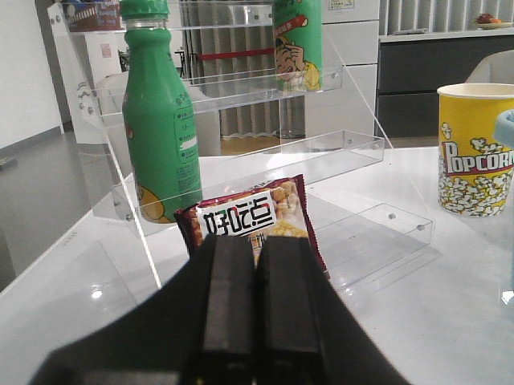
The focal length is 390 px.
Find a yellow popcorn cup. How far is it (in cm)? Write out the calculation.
Pixel: (475, 148)
Endpoints: (475, 83), (475, 216)
Apparent span = 216 - 83 = 133 px
Physical span ≈ 19.8 cm
Depth = focal length · physical span / apparent span = 390 · 19.8 / 133 = 58.1 cm
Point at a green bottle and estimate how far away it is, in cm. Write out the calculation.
Pixel: (162, 120)
Endpoints: (123, 115), (192, 104)
Apparent span = √((192 - 123)² + (115 - 104)²) = 70 px
Physical span ≈ 6.4 cm
Depth = focal length · physical span / apparent span = 390 · 6.4 / 70 = 35.7 cm
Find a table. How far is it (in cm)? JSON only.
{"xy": [450, 321], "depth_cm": 37.8}
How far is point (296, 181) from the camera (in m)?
0.414
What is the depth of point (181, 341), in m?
0.067
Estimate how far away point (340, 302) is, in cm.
8.4
